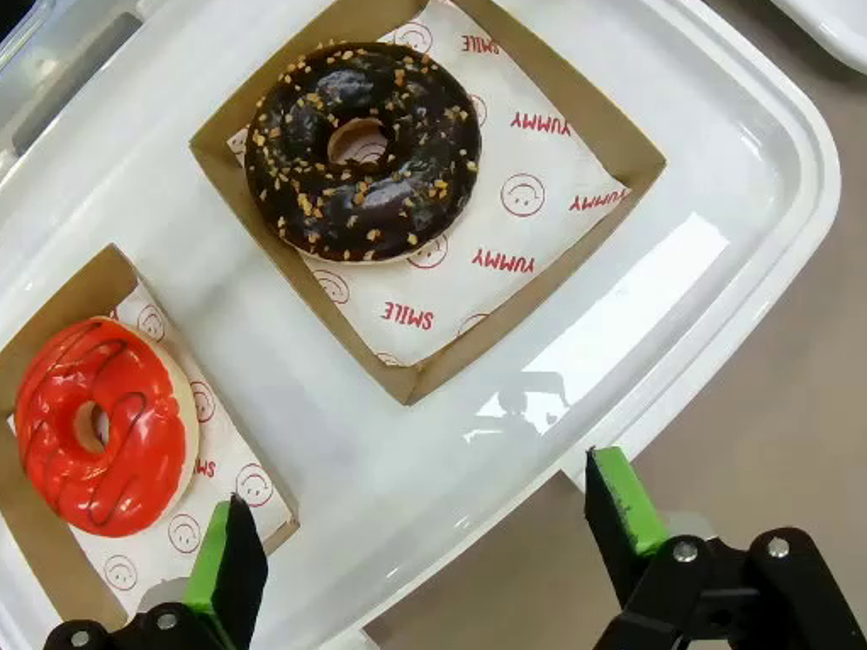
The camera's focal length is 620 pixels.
### Any idea how wide the chocolate donut near (352,209) is? Report lengths in meters. Return JSON.
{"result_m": 0.088}

### Report the depth value at the chocolate donut near (352,209). Report lengths in meters. Return JSON.
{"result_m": 0.216}

### What's the depth of the red-glazed donut near (111,489) in this frame? Report lengths in meters. Return JSON.
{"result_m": 0.230}

